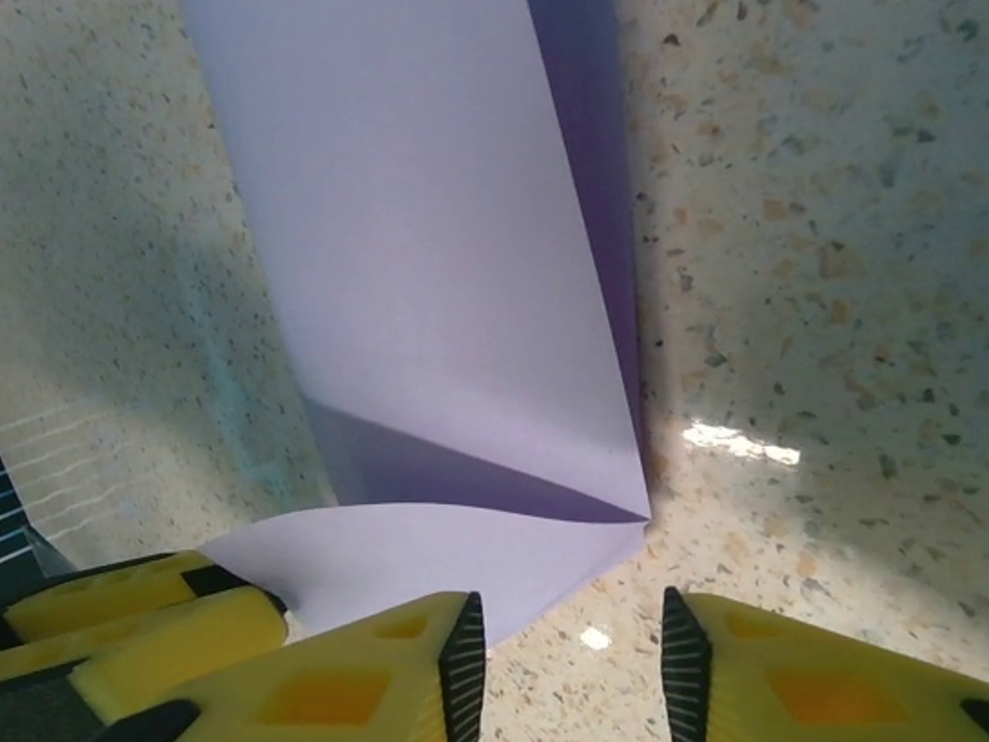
delta to the paper at (418, 247) (gripper frame): left 2.8 cm, then up 3.4 cm, then forward 5.7 cm
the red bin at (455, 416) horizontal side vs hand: not in the image
